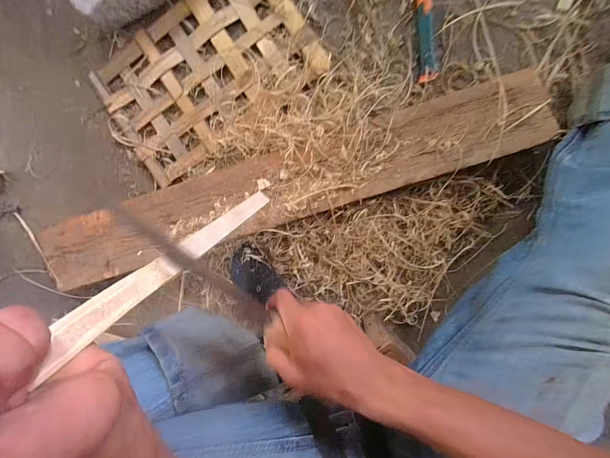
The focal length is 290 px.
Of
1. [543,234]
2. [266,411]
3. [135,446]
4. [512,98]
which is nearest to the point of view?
[135,446]

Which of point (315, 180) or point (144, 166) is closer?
point (315, 180)

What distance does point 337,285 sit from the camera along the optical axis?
0.519 m

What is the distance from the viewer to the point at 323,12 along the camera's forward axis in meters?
0.467

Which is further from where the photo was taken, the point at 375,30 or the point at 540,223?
the point at 375,30

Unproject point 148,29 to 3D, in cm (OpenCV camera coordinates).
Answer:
(-25.8, -32.8, 48.2)

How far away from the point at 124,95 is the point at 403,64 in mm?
468

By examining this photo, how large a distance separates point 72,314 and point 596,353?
1.527 feet

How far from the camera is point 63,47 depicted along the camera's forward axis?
0.498 m

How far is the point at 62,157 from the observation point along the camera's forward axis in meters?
0.528

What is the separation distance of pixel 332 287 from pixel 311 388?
0.903ft

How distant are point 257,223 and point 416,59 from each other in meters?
0.364

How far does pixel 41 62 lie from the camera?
0.502 metres

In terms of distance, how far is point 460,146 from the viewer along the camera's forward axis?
0.432m

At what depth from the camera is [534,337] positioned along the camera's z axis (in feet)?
1.046

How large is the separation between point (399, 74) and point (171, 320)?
506 mm

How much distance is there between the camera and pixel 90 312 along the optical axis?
188 mm

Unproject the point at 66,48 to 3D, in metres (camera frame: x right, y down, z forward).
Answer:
(-0.406, -0.307, 0.497)

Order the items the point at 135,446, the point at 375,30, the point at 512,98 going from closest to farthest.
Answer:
the point at 135,446 → the point at 512,98 → the point at 375,30

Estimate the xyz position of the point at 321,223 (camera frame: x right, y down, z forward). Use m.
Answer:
(0.027, -0.009, 0.476)

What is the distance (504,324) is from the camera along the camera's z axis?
0.335 metres

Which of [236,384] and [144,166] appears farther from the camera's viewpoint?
[144,166]

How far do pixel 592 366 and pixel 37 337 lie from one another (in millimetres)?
463
